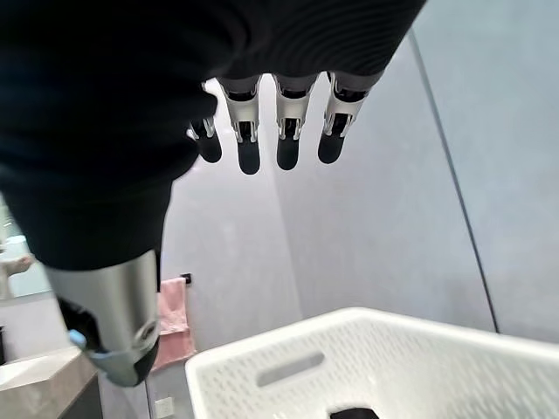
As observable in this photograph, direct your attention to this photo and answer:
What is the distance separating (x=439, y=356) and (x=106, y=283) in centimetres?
37.6

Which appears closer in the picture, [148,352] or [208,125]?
[148,352]

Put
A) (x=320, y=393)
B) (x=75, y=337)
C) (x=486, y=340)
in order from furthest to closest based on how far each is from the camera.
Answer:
(x=320, y=393), (x=486, y=340), (x=75, y=337)

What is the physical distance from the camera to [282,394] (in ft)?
1.162

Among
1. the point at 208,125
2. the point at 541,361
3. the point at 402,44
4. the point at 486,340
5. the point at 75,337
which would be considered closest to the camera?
the point at 75,337

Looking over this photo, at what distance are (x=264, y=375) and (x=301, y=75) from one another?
14.14 inches

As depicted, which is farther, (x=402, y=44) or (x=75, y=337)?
(x=402, y=44)

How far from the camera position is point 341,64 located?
8.3 cm

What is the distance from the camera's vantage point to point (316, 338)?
37.5 cm

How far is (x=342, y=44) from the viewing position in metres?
0.074

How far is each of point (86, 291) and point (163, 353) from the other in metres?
1.456

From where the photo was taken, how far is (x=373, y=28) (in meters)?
0.069

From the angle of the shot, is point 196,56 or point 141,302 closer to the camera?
point 196,56

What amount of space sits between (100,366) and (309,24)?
10.4 centimetres

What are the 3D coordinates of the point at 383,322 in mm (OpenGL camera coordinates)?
(164, -142, -383)

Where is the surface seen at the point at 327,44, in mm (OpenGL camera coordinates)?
(16, 47, -73)

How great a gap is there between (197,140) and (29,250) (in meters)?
0.113

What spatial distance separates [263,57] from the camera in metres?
0.074

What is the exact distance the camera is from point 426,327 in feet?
1.103

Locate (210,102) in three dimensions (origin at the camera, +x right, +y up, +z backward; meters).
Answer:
(-0.013, 0.027, -0.063)

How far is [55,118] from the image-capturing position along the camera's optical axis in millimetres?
44

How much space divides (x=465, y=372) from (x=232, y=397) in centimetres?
26.2

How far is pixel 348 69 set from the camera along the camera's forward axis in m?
0.086
